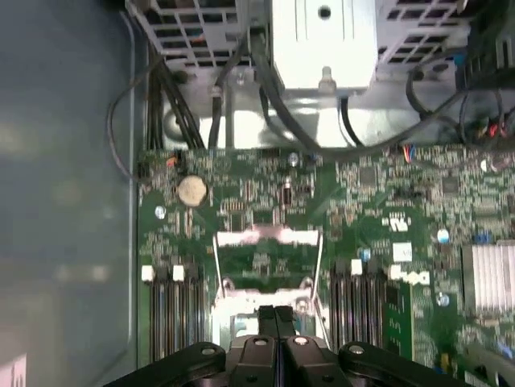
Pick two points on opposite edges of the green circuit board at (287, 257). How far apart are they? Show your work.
Real span ≈ 22.5 cm
Edges: (138, 257), (462, 257)
Span in the image = 462 - 138 = 324 px
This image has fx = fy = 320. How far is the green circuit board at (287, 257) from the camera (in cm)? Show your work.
Depth = focal length × real span / span in the image = 320 × 22.5 / 324 = 22.2 cm
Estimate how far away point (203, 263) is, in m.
0.222
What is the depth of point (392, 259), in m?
0.220
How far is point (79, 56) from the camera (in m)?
0.158
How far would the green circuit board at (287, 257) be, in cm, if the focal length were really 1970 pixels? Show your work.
Depth = focal length × real span / span in the image = 1970 × 22.5 / 324 = 136.8 cm
